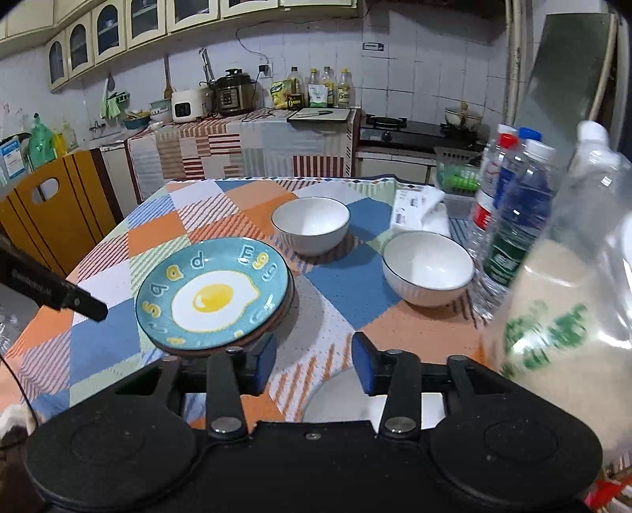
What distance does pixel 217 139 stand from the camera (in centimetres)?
137.5

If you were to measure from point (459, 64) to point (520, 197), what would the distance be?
1.62 m

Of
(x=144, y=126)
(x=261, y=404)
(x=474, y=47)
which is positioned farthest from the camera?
(x=144, y=126)

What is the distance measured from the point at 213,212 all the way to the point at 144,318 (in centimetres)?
33.6

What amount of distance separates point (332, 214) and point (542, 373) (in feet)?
1.28

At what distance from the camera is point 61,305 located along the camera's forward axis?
142mm

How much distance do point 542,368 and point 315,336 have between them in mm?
247

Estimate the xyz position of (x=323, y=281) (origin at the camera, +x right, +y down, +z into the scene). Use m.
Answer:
(0.015, 0.011, 0.413)

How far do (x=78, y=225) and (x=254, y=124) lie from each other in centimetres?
97.0

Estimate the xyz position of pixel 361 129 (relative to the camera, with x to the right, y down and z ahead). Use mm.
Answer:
(245, -716, 1330)

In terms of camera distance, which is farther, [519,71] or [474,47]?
[474,47]

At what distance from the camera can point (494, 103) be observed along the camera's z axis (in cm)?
126.3

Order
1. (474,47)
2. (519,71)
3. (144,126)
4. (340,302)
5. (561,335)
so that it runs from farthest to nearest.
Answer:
(144,126)
(474,47)
(519,71)
(340,302)
(561,335)

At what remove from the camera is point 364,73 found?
4.579 ft

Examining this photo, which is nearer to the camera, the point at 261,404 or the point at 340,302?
the point at 261,404

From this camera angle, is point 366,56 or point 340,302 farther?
point 366,56

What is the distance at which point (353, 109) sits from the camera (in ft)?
4.71

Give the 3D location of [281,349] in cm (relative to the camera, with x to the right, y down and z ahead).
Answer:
(-3.5, 8.7, 32.8)

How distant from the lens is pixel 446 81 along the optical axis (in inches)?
51.89

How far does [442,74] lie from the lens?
129.6 centimetres

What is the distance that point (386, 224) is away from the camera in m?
0.52

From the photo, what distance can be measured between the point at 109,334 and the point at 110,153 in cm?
177.1

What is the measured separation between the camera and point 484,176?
0.38 meters
